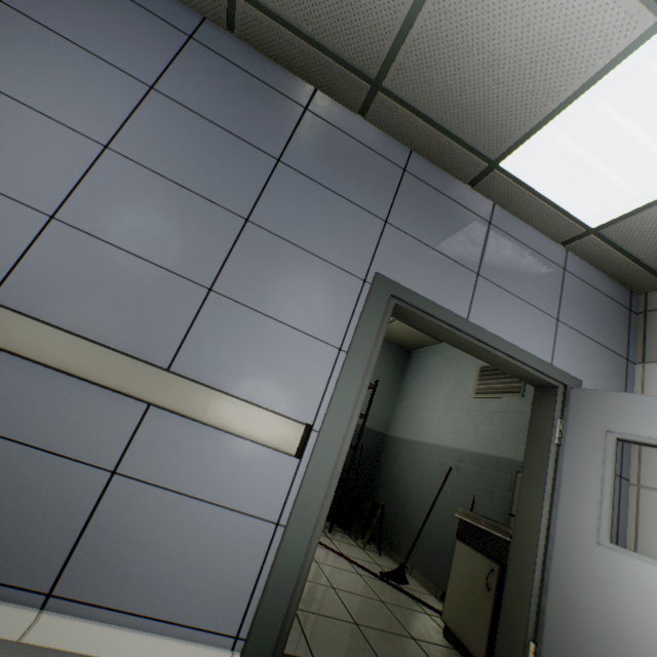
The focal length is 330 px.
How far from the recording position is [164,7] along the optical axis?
2.07 m

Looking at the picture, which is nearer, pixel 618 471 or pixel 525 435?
pixel 618 471

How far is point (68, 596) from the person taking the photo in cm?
136

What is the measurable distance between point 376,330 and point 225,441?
3.51 feet

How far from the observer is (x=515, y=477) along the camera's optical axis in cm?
331

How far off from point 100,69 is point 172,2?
2.38ft

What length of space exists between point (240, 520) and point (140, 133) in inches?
85.0

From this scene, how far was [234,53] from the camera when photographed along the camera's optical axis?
7.11 ft

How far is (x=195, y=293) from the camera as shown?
178cm

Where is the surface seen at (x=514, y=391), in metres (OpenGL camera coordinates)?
(2.15, -0.73, -3.79)

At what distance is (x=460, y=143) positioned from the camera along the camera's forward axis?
92.0 inches

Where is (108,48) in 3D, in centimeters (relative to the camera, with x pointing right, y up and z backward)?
(-127, 162, -190)

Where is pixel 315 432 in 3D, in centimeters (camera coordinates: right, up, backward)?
(-7, -58, -183)

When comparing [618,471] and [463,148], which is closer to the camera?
[463,148]

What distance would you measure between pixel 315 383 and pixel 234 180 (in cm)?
131

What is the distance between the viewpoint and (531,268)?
8.74 ft

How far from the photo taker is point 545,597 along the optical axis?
79.2 inches

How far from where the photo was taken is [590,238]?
2.67 meters

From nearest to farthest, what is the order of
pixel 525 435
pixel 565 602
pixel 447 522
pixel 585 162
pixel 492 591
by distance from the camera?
pixel 565 602 → pixel 585 162 → pixel 492 591 → pixel 525 435 → pixel 447 522

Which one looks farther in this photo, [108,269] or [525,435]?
[525,435]

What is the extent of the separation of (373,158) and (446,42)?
731mm

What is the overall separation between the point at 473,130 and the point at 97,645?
3373mm

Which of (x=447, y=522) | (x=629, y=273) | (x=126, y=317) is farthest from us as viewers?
(x=447, y=522)
